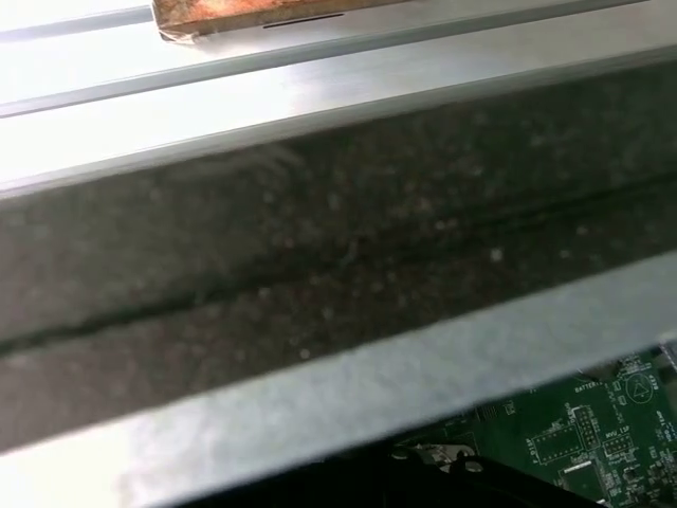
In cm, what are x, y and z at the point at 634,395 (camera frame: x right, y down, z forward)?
(12.8, 5.8, 17.9)

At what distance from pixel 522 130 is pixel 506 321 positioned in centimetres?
1.2

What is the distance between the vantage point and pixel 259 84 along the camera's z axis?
8.53 inches

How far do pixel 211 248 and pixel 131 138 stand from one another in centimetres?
21.4

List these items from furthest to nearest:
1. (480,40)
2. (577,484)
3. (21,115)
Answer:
(480,40)
(21,115)
(577,484)

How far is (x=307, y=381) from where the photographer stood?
0.076ft

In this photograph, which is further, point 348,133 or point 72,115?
point 72,115

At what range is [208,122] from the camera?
8.29 inches

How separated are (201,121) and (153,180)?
207 millimetres

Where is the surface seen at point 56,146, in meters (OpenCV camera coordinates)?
(-0.136, -0.055, 0.201)

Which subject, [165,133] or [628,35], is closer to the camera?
[165,133]

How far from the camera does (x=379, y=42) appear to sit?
228mm

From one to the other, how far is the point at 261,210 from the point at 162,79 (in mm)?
224

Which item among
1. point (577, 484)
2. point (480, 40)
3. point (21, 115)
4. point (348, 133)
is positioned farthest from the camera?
point (480, 40)

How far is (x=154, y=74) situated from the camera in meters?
0.211

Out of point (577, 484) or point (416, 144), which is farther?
point (577, 484)

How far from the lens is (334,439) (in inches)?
0.90

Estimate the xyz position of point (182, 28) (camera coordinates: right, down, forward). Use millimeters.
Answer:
(-78, -117, 209)

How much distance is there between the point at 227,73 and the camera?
0.708 feet

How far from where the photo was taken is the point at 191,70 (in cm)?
21.3

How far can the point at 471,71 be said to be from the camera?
230 millimetres

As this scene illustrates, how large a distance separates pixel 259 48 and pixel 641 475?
0.266 metres
